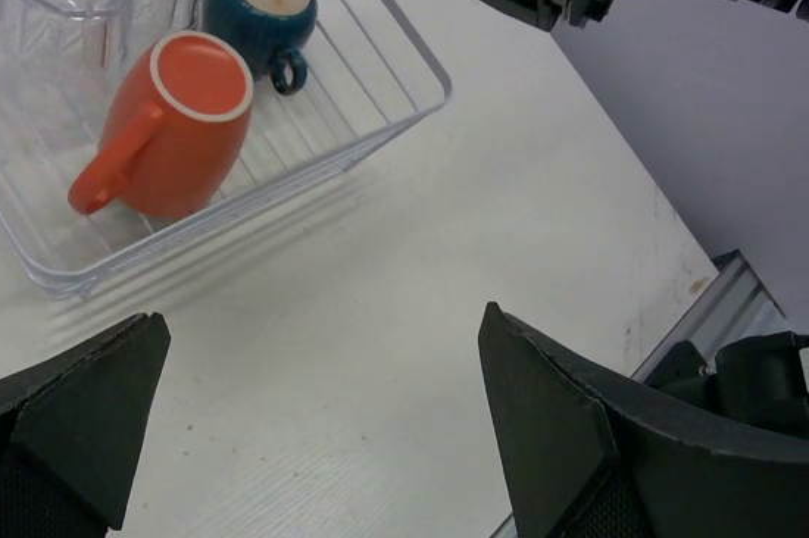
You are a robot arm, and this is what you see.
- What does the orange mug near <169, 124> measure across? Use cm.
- roughly 7.0 cm
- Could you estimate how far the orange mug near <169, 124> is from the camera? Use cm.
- roughly 29.1 cm
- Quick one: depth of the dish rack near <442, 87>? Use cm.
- roughly 58.2 cm
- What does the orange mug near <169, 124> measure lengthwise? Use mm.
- roughly 106 mm
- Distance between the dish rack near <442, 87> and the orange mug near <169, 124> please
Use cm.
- roughly 36.2 cm
